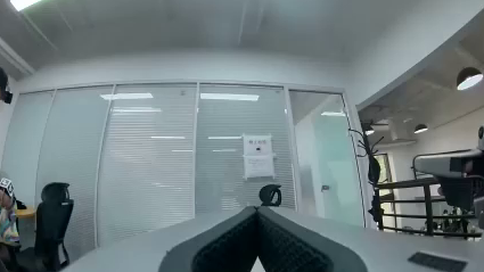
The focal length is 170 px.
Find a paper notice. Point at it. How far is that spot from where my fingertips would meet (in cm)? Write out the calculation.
Where the fingertips would meet: at (270, 201), depth ≈ 11.0 cm
Paper notice: at (261, 161), depth ≈ 183.2 cm
Forward = object depth - fingertip depth = 183.2 - 11.0 = 172.2 cm
Right of the fingertips ≈ 1.8 cm
Down from the fingertips ≈ 36.3 cm
Total distance = √(forward² + right² + down²) = √(172.2² + 1.8² + 36.3²) = 176.0 cm
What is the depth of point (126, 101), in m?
1.778
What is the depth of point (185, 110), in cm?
187.7
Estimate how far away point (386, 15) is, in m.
1.824
